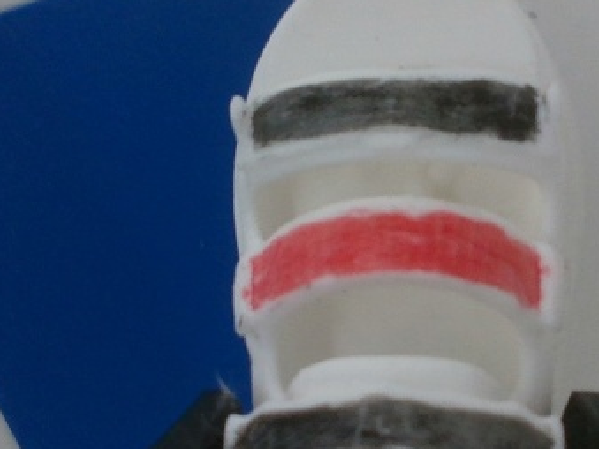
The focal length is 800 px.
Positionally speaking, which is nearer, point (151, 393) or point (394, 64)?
point (394, 64)

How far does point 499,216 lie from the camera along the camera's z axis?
112mm

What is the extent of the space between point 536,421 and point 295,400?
0.102 feet

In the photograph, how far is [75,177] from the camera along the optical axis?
18.0 centimetres

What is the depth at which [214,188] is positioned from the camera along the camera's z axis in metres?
0.187

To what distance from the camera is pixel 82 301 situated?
180 mm

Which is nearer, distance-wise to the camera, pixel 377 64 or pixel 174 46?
pixel 377 64

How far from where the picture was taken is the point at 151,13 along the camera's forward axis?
18.4 centimetres

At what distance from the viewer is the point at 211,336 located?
0.187 meters

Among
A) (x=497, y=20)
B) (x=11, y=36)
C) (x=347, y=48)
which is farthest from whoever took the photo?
(x=497, y=20)

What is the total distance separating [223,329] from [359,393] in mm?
95

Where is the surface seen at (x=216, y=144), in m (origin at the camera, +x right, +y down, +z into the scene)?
(-0.019, -0.019, 0.187)

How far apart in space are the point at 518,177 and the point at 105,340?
0.346ft

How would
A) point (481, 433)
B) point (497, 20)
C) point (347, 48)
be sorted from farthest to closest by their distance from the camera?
point (497, 20) → point (347, 48) → point (481, 433)

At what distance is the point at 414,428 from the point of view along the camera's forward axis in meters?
0.093

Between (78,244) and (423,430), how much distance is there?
109 millimetres

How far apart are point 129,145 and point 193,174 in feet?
0.050

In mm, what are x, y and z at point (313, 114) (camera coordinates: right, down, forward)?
(2, -16, 114)

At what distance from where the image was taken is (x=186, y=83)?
0.610 feet

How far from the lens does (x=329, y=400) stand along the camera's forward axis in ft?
0.317

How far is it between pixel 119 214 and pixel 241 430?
9.3cm

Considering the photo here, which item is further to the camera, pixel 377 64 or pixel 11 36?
pixel 11 36

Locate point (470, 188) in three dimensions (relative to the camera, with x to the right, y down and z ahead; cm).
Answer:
(2.4, -0.5, 11.2)
